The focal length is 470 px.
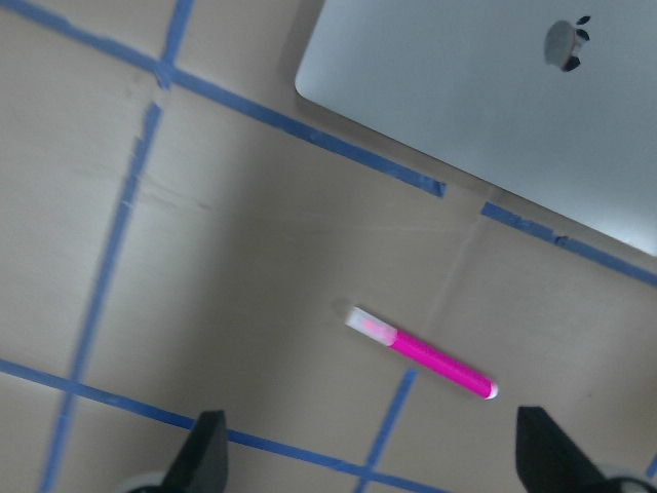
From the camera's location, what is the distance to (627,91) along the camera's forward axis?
1.115 ft

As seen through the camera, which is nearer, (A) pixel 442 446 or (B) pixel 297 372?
(B) pixel 297 372

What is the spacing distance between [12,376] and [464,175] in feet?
1.26

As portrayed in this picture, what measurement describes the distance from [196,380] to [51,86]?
0.24 m

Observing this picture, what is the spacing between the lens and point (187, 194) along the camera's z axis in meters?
0.35

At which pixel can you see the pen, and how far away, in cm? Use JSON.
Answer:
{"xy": [421, 352], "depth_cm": 38.1}

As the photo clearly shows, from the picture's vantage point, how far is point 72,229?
347 millimetres

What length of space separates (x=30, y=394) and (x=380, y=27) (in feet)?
1.26

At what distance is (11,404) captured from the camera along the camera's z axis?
376 mm

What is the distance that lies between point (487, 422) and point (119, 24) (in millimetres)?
422

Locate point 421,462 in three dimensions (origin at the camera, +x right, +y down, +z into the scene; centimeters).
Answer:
(7.8, 19.2, 41.9)

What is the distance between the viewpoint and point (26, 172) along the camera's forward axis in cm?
33.5

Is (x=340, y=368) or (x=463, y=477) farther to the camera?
(x=463, y=477)

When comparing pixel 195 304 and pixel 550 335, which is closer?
pixel 195 304

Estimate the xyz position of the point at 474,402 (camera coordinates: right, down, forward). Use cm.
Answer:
(12.2, 13.5, 40.8)

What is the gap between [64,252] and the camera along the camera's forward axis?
13.79 inches

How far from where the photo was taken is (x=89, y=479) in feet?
1.30

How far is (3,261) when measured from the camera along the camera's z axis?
0.35 metres
